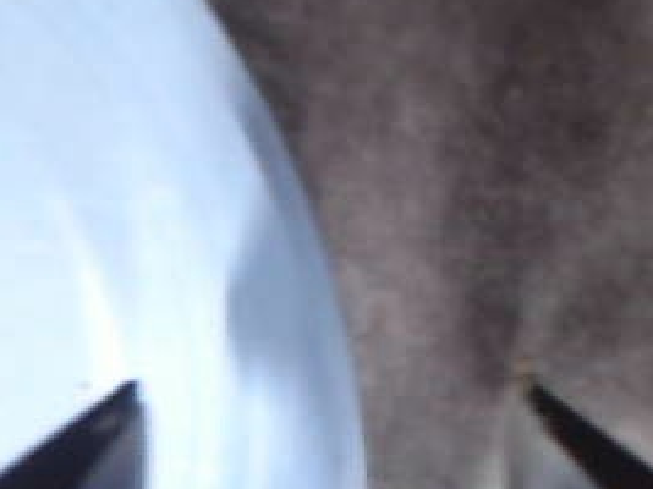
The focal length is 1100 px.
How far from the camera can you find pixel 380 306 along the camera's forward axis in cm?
14.1

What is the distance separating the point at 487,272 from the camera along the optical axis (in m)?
0.135

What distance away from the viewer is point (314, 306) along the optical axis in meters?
0.132

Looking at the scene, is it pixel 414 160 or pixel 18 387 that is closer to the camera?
pixel 414 160

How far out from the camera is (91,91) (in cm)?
13.9

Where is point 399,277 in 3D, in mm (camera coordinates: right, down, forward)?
(9, 4, 139)

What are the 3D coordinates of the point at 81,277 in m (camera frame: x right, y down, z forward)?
(-0.033, 0.004, 0.148)

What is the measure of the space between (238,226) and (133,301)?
0.065 feet

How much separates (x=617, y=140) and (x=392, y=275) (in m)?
0.032

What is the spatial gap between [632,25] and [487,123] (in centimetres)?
2.0

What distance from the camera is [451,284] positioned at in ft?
0.449

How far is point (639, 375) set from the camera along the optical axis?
133 millimetres

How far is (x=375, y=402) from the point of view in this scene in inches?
5.73

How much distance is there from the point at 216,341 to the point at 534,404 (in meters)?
0.043

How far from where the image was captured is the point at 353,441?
0.418 feet

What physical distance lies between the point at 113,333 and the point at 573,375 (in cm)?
6.0

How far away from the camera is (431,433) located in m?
0.144

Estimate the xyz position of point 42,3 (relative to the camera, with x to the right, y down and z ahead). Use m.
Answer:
(-0.036, -0.030, 0.137)

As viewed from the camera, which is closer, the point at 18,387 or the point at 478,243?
the point at 478,243

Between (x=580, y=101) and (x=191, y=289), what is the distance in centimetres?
5.4
